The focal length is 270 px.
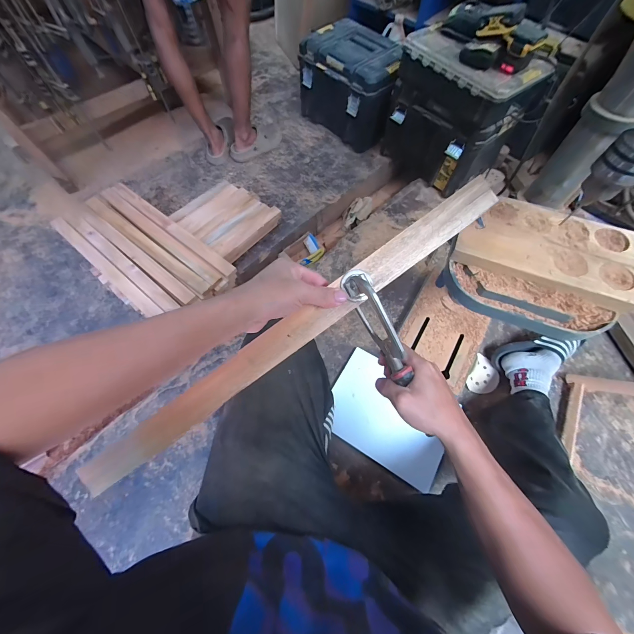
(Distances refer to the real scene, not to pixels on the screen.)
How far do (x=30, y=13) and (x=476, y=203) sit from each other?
4.924ft

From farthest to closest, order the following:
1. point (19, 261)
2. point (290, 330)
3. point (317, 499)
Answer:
point (19, 261), point (317, 499), point (290, 330)

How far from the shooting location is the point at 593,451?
0.777 metres

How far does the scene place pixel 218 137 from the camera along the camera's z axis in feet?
4.208

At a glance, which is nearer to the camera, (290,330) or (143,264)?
(290,330)

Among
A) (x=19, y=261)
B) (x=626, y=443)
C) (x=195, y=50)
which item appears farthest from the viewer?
(x=195, y=50)

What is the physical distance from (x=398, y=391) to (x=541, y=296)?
28.9 centimetres

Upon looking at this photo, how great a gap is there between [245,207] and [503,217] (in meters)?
0.907

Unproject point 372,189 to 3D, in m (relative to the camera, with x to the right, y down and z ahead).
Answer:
(0.290, -0.664, 1.411)

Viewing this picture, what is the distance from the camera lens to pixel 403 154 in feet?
4.209

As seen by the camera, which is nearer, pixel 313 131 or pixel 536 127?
pixel 536 127

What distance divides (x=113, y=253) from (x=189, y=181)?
0.556m

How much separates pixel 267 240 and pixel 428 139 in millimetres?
793

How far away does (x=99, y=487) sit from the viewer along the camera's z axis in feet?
1.086

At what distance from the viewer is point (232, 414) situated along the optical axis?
1.345 feet

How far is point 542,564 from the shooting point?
27.0 centimetres

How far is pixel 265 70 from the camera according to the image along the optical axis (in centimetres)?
174.9

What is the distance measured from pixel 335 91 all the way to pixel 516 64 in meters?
0.688

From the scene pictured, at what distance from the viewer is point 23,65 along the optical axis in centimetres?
94.1

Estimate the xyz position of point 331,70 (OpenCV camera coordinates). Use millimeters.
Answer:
(63, -1070, 1181)

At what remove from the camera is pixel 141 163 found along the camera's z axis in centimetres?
136.3

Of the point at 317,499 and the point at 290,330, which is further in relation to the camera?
the point at 317,499

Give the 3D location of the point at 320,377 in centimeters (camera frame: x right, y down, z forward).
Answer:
(0.6, 10.2, 45.9)
